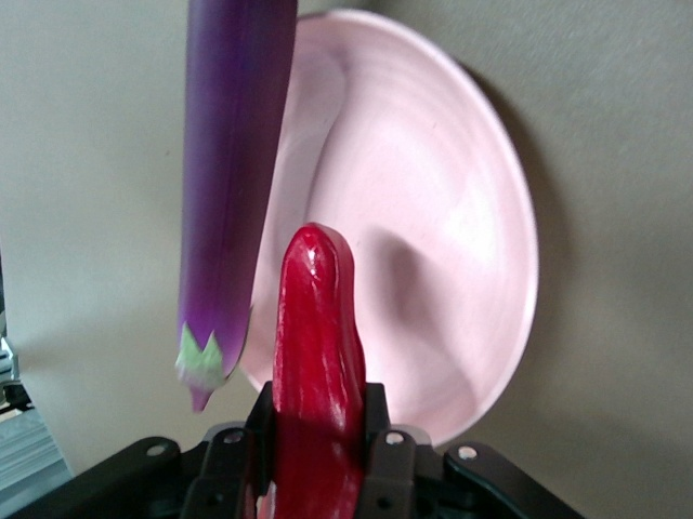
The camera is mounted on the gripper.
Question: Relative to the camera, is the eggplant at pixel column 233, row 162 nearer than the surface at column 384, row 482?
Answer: No

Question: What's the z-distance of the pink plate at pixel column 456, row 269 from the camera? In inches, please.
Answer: 6.9 inches

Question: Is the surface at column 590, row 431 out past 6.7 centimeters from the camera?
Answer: Yes

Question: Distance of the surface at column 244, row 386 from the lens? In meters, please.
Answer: 0.301 meters

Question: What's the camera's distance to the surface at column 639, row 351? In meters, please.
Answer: 0.146 meters

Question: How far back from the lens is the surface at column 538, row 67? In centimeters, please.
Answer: 14.5 centimeters

